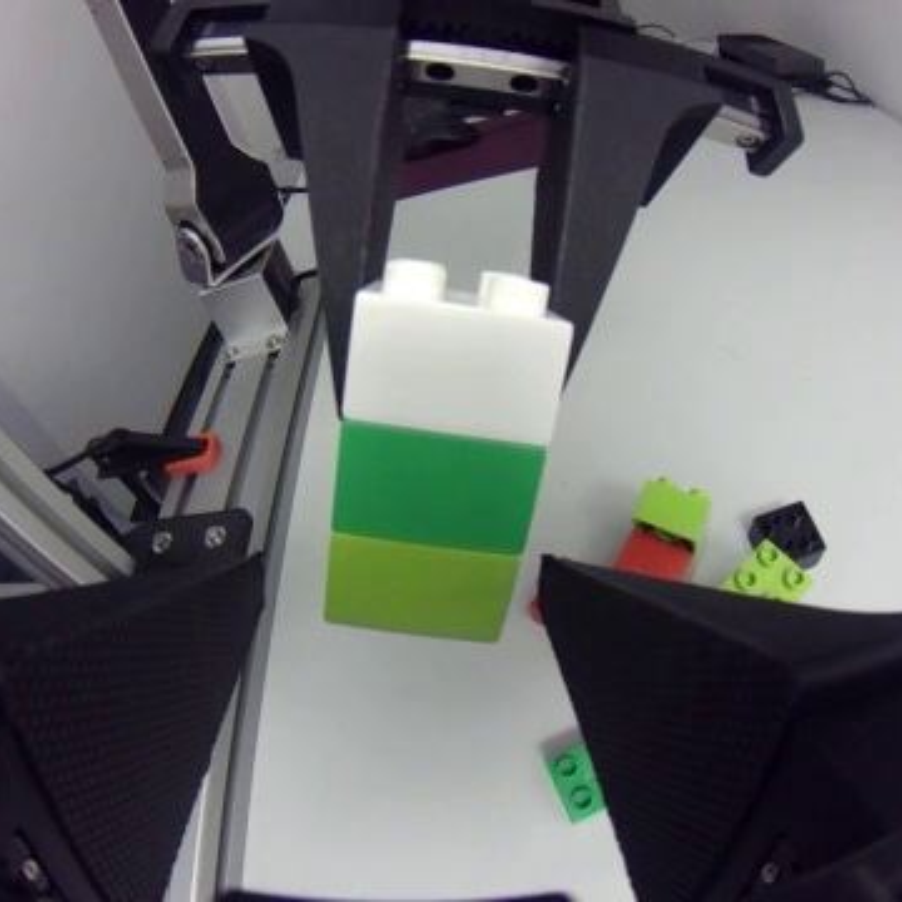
Q: How far into the scene is the mid-green brick located at 432,484, counting from the camera?
A: 0.340m
B: 0.171m
C: 0.677m
D: 0.086m
A: D
Q: Find the distance between the lime-green brick located at 429,585 and the camera.
A: 0.042m
B: 0.091m
C: 0.020m
D: 0.009m
A: B
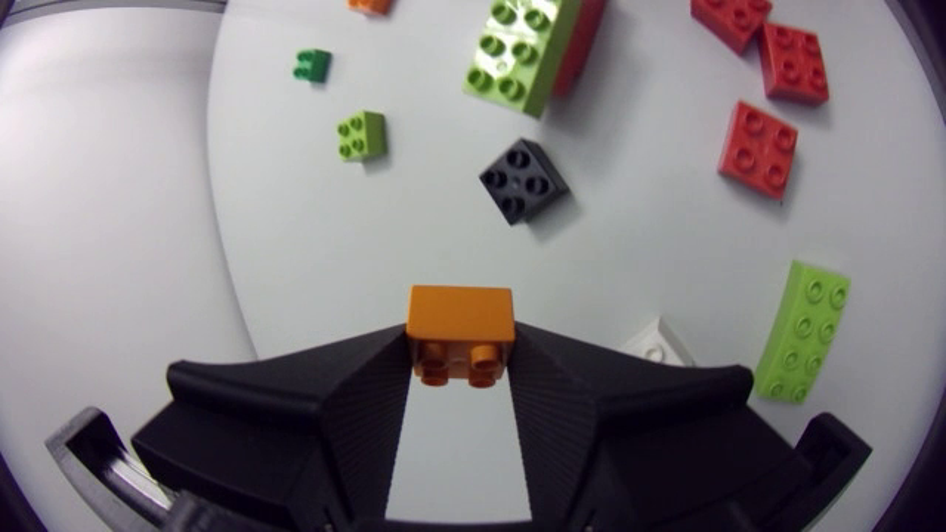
Q: How far into the scene is the small lime brick located at 358,135, counting from the camera?
A: 0.222m
B: 0.391m
A: A
Q: Find the distance between the white table located at 297,238 and the camera.
A: 0.130m
B: 0.207m
C: 0.331m
D: 0.081m
A: C
